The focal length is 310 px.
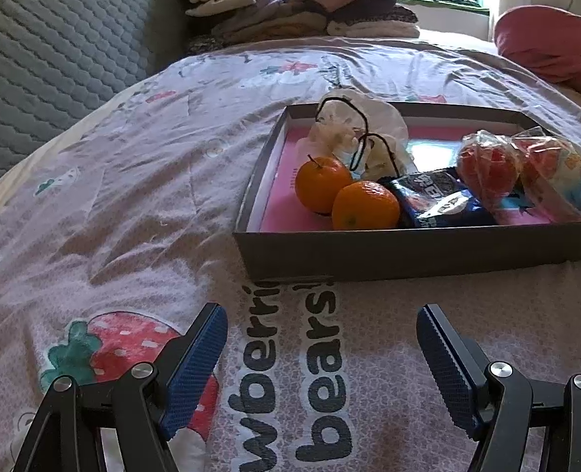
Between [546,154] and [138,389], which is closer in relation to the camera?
[138,389]

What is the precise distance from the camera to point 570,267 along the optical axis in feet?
0.465

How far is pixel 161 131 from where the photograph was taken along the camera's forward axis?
38.9 cm

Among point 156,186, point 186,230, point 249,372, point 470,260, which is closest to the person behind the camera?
point 249,372

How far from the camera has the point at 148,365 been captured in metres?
0.077

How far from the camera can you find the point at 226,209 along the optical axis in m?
0.236

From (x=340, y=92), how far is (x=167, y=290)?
0.628ft

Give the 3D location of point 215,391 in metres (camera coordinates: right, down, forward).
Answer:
(-0.036, 0.071, 0.126)

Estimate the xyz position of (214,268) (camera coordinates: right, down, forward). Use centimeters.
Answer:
(-5.0, 2.1, 19.6)

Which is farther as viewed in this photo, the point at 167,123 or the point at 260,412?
the point at 167,123

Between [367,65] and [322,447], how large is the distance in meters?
0.633

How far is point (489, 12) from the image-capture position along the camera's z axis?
1844 millimetres

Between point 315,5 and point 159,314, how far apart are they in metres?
1.272

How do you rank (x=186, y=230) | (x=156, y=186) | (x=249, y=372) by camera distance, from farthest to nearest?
(x=156, y=186)
(x=186, y=230)
(x=249, y=372)

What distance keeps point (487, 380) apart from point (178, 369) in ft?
0.282

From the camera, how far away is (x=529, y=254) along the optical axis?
0.484 ft

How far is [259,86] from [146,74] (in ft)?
2.205

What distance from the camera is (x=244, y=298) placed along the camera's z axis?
17.2cm

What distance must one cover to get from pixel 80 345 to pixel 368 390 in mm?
161

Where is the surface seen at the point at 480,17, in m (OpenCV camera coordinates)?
(1.717, -2.068, 1.894)

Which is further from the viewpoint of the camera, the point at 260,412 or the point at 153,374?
the point at 260,412

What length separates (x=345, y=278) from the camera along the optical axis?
0.570 feet

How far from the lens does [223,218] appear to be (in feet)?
0.748
